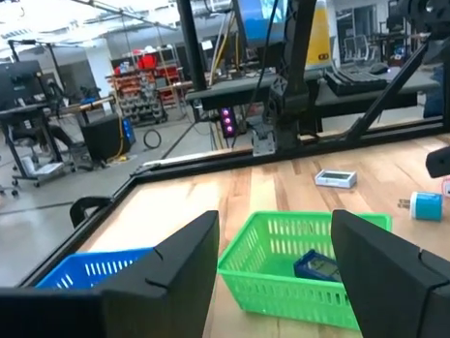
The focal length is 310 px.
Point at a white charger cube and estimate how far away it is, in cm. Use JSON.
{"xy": [328, 178], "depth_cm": 53.5}
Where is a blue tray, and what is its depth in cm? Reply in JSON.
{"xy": [85, 268], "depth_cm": 34.9}
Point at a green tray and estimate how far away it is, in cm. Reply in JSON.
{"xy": [277, 236], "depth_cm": 36.9}
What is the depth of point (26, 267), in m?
2.152
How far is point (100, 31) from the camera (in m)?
4.383
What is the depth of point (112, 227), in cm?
53.7
